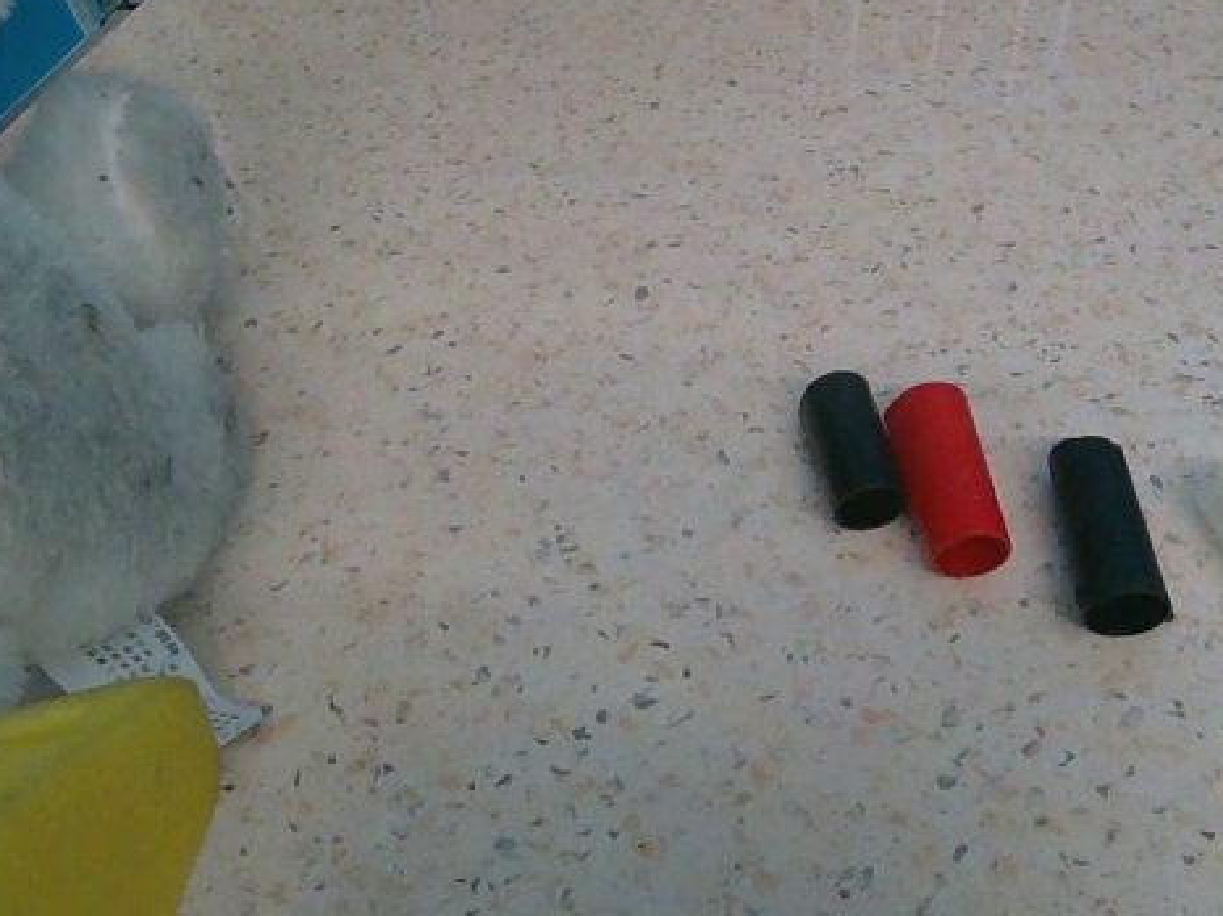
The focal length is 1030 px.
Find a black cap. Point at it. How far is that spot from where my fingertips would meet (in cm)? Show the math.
Where the fingertips would meet: at (714, 744), depth ≈ 9.3 cm
Black cap: at (1116, 573), depth ≈ 18.1 cm
Ahead = object depth - fingertip depth = 18.1 - 9.3 = 8.8 cm
Right of the fingertips ≈ 7.3 cm
Down from the fingertips ≈ 0.2 cm
Straight-line distance = sqrt(ahead^2 + right^2 + down^2) = sqrt(8.8^2 + 7.3^2 + 0.2^2) = 11.4 cm
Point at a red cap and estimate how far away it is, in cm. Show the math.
Position in the image: (930, 423)
Edges: (918, 386), (975, 574)
Apparent size = sqrt((975 - 918)^2 + (574 - 386)^2) = 196 px
Actual size ≈ 3.9 cm
Distance = focal length * actual size / apparent size = 1030 * 3.9 / 196 = 20.5 cm
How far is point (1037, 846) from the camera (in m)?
0.161
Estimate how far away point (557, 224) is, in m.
0.280
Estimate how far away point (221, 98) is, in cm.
33.7
